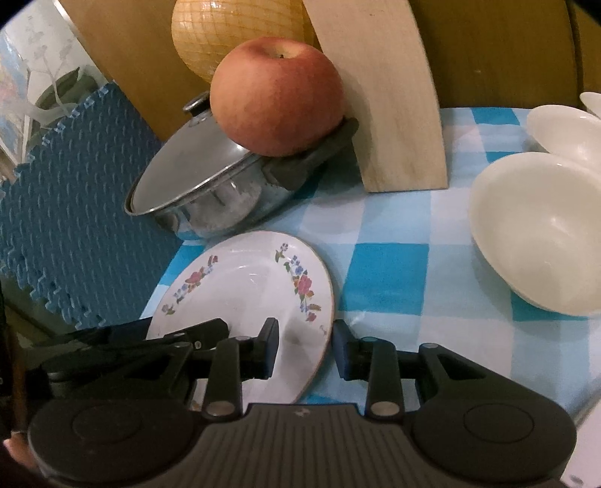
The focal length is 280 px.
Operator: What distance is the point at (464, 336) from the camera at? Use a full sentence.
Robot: The estimated depth of the point at (464, 336) from the camera is 0.132 metres.
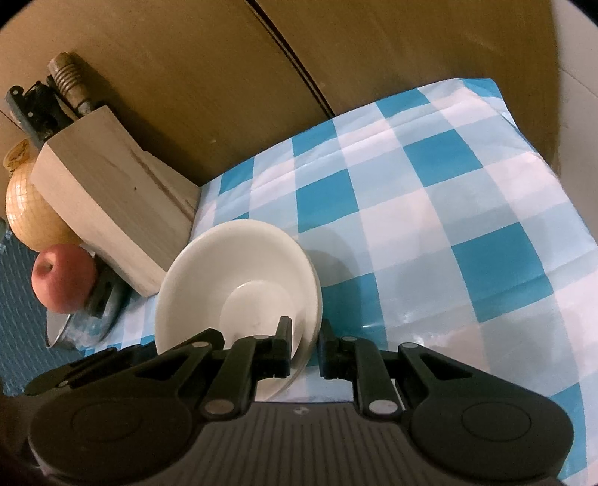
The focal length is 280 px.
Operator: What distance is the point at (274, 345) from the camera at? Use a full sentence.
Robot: The estimated depth of the point at (274, 345) from the camera is 0.101 metres.
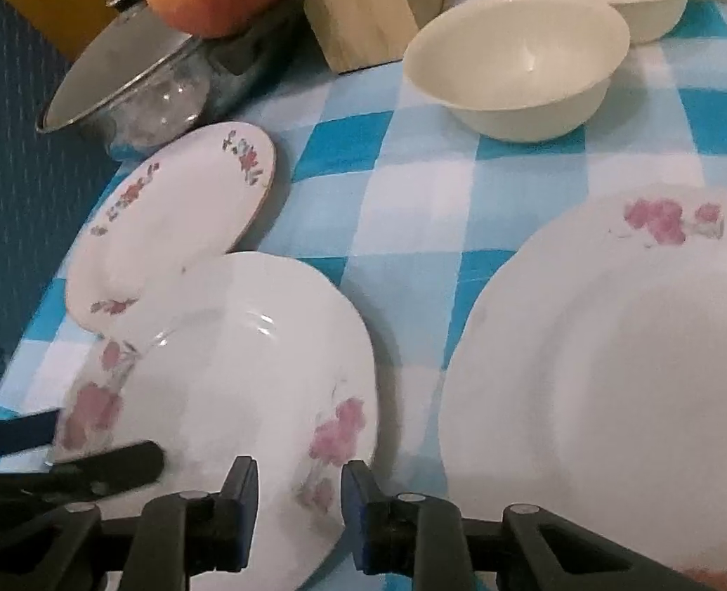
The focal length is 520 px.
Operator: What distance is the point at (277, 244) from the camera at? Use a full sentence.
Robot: The estimated depth of the point at (277, 244) from the camera is 0.274 metres.
